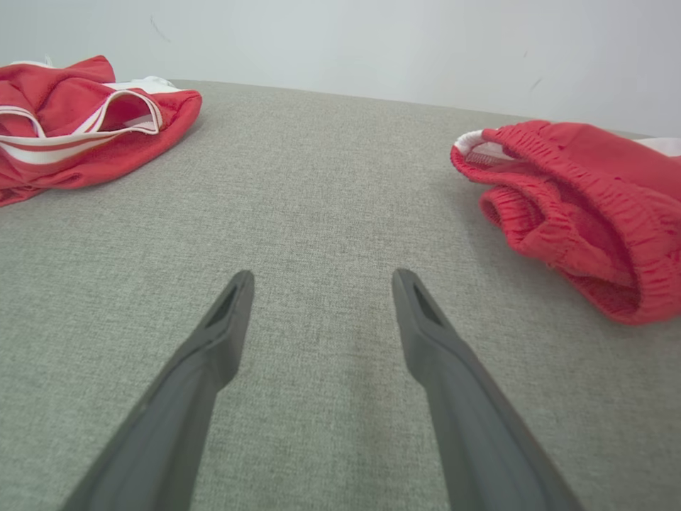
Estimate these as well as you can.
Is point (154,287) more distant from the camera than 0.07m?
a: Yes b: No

a

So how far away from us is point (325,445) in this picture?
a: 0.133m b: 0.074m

a

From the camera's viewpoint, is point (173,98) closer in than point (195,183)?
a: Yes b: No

b

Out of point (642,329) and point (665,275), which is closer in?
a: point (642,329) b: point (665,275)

b

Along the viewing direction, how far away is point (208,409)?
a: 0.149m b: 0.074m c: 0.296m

b

